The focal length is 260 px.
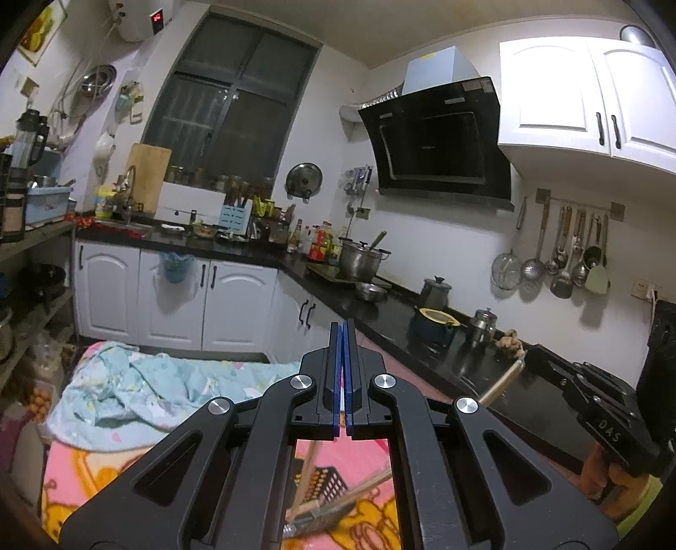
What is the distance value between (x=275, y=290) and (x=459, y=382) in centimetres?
120.1

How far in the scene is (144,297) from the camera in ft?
3.684

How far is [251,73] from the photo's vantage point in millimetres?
1629

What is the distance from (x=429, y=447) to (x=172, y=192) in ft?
6.499

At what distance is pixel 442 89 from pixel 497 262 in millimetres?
795

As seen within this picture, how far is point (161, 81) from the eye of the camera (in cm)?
119.0

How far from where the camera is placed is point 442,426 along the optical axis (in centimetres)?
6.1

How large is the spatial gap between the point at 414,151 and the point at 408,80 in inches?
17.25

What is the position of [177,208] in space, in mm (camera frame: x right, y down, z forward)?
(-1140, -431, 1567)

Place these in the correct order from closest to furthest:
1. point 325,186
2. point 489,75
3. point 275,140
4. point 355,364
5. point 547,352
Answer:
point 355,364, point 547,352, point 489,75, point 275,140, point 325,186

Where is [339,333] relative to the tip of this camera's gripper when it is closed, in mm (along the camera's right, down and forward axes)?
(1, -7, -21)

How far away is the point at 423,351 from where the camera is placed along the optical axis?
70.0cm

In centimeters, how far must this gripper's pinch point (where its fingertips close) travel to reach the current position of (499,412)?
53.2

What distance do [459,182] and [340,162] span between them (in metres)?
1.275

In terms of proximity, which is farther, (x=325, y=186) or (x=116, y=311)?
(x=325, y=186)

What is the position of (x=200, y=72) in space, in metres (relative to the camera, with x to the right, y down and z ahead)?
(-1.103, -1.575, 1.423)

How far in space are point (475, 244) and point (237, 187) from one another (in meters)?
1.634

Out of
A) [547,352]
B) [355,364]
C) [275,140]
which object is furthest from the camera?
[275,140]

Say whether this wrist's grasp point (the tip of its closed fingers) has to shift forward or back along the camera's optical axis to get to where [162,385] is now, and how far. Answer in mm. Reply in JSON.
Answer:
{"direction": "forward", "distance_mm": 297}

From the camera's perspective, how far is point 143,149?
1279mm

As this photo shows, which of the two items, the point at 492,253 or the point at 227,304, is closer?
the point at 492,253

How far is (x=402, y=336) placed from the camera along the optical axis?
2.557 feet

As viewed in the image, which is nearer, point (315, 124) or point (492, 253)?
point (492, 253)

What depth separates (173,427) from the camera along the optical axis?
35.2cm

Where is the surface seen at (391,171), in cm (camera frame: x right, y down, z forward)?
(32.1, -58.6, 146.6)

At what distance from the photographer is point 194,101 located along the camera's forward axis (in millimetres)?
1524

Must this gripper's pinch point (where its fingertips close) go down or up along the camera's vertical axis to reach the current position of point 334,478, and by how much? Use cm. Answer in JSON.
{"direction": "down", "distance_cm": 27.1}
